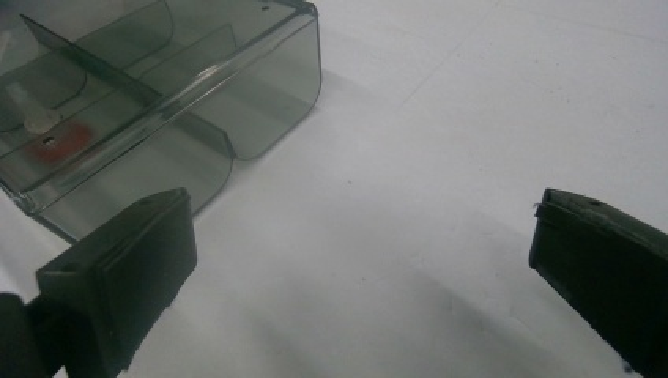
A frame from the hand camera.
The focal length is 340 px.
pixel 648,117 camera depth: 162 mm
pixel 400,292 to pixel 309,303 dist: 31 mm
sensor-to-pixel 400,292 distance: 115 mm
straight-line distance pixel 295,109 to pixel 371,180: 54 mm
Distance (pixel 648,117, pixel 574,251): 141 mm
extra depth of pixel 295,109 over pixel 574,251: 95 mm
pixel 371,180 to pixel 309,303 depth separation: 30 mm
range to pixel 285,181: 146 mm
